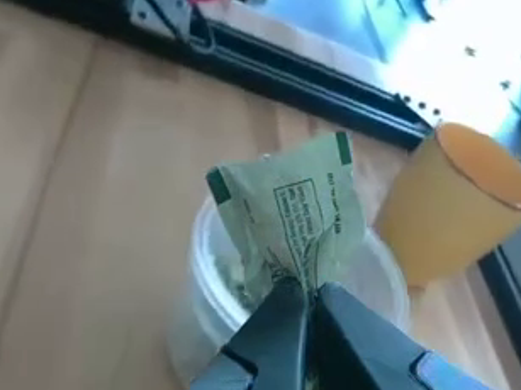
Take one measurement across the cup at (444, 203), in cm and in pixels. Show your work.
Physical size ≈ 7.8 cm
Opposite edges: (406, 165), (490, 249)
Size in the image = √((490 − 406)² + (249 − 165)²) = 119 px
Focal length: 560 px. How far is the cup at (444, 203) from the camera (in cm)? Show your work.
Distance from the camera = focal length × physical size ÷ size in the image = 560 × 7.8 ÷ 119 = 36.7 cm
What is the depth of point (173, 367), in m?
0.277
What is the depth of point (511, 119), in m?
3.398
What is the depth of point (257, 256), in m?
0.113
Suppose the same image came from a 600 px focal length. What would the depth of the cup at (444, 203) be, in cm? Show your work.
Distance from the camera = focal length × physical size ÷ size in the image = 600 × 7.8 ÷ 119 = 39.3 cm
